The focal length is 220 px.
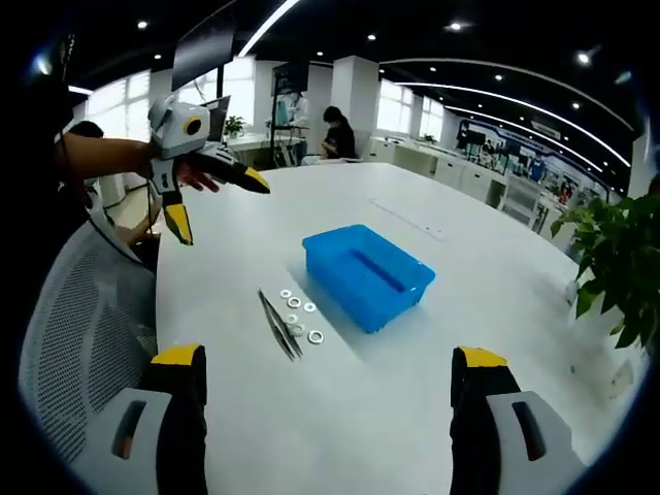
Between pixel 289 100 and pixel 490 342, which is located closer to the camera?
pixel 490 342

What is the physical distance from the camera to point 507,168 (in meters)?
3.07

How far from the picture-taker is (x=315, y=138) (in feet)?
13.24

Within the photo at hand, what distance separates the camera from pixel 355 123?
3885 mm

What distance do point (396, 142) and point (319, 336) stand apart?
3.39 m

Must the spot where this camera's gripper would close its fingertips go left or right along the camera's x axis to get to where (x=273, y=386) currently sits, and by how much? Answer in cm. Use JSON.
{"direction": "left", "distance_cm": 6.4}

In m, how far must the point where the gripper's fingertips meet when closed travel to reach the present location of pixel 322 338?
0.13

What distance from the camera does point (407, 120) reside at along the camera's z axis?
4.75 meters

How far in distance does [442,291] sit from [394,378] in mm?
188

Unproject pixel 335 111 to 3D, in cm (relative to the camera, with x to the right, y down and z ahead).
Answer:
(3.6, -152.7, 202.5)

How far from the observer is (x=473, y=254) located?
440 millimetres

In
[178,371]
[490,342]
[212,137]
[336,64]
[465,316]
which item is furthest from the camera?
[336,64]

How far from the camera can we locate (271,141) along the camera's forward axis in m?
1.95

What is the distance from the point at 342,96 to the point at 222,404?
15.690ft

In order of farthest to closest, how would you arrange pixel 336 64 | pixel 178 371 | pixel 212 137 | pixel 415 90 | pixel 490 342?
pixel 415 90, pixel 336 64, pixel 212 137, pixel 490 342, pixel 178 371

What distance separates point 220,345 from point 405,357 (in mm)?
222

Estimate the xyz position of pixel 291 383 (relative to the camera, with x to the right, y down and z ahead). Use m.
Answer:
(-0.043, 0.136, 0.195)

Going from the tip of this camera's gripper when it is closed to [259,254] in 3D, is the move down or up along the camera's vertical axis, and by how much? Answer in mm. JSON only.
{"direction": "up", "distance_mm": 58}

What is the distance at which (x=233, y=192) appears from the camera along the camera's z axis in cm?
64.7

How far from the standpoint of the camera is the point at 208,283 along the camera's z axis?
0.994 ft

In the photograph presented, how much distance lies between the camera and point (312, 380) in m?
0.20

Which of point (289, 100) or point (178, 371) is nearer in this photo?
point (178, 371)

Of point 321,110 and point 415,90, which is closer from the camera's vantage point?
point 321,110

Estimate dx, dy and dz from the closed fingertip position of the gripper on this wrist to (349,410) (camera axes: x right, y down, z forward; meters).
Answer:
(0.012, 0.094, 0.048)

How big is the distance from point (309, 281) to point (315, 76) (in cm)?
489.9

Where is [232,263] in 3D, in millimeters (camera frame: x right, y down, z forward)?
(-172, 19, 350)

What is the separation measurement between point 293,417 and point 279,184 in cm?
71.1
